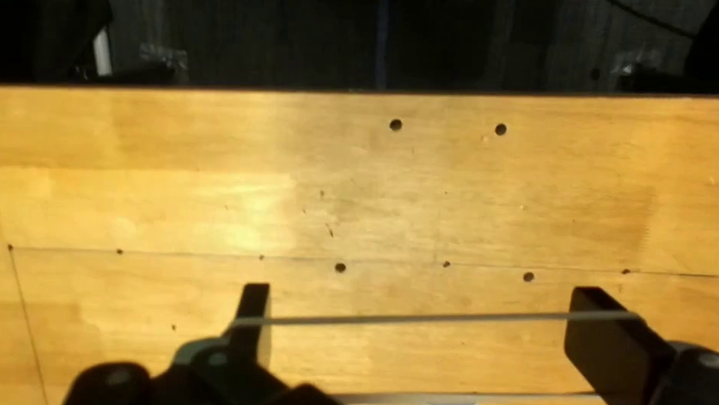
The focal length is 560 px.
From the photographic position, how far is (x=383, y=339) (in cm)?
50.6

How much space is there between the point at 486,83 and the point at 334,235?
2.939 ft

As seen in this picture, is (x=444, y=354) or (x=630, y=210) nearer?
(x=630, y=210)

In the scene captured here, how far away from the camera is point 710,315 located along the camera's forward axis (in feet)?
1.612

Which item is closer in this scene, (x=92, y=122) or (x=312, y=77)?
(x=92, y=122)

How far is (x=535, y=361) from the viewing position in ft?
1.677

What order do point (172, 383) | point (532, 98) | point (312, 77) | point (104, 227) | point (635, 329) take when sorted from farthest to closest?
point (312, 77)
point (104, 227)
point (532, 98)
point (635, 329)
point (172, 383)

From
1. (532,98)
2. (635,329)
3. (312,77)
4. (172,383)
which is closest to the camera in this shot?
(172,383)

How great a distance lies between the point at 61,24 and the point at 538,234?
1.165 meters

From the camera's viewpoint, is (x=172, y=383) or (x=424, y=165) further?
(x=424, y=165)

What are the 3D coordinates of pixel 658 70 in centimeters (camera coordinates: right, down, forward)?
(63.3, -27.9, 126.3)

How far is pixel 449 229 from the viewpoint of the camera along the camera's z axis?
18.48 inches

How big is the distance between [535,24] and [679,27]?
29.4cm

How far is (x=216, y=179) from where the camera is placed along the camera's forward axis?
459 millimetres

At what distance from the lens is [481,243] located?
0.473 meters

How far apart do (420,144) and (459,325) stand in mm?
169

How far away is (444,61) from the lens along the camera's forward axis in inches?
49.22

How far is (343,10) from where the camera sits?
1214 mm

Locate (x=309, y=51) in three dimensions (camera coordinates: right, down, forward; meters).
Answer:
(-0.112, -0.332, 1.246)

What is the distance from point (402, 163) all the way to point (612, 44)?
0.982m

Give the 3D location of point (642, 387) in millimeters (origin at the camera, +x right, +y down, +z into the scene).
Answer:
(61, 40, 125)

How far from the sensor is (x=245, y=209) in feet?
1.532

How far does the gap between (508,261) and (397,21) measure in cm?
86.2
